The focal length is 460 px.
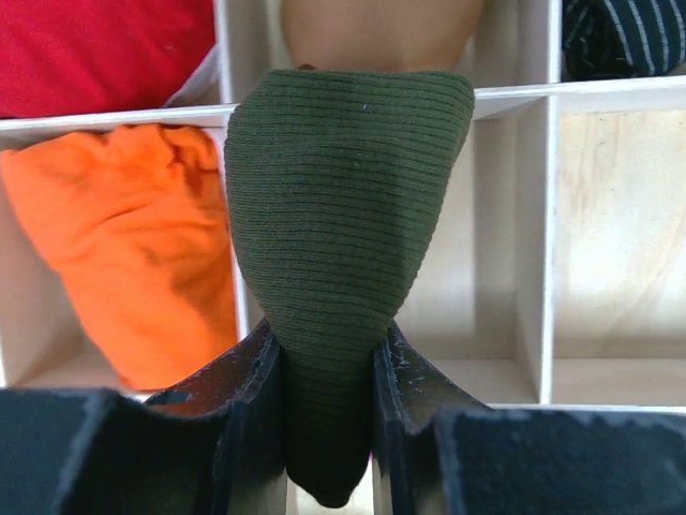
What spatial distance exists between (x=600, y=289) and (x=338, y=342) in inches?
5.85

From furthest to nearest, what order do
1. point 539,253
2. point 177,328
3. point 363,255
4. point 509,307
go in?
point 509,307
point 177,328
point 539,253
point 363,255

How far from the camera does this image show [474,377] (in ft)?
0.616

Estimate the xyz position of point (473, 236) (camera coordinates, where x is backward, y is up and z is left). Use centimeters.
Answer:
(-20.1, 0.9, -5.7)

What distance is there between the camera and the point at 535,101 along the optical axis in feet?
0.509

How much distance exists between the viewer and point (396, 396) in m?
0.076

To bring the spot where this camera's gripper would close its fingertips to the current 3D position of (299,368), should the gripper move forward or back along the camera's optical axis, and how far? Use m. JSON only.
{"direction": "back", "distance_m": 0.056}

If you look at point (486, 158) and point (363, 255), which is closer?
point (363, 255)

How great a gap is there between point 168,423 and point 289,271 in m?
0.067

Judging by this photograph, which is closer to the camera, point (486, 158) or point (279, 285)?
point (279, 285)

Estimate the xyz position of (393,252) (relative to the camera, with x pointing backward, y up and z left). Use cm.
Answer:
(-10.0, 0.1, -1.1)

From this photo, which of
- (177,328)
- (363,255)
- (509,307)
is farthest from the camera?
(509,307)

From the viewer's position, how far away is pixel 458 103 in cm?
10.0

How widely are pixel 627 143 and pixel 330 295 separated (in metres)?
0.159

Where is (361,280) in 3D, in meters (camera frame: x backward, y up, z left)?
(-0.099, -0.005, -0.004)

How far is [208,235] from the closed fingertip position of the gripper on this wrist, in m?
0.070

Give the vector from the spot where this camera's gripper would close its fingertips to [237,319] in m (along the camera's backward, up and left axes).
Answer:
(-0.027, -0.005, 0.038)

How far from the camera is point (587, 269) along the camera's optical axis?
19.6 centimetres

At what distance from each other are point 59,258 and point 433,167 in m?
0.165

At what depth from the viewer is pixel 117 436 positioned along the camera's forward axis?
33 millimetres

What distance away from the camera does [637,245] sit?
0.628ft

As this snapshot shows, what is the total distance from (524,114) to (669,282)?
9.6cm

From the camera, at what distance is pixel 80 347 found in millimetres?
231

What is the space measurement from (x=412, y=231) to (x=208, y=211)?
0.110m

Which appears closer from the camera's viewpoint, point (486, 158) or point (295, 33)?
point (295, 33)

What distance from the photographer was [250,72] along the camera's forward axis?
18.0 centimetres

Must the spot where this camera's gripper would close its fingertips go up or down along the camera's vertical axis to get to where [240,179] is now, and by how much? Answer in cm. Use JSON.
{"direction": "up", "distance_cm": 3.5}
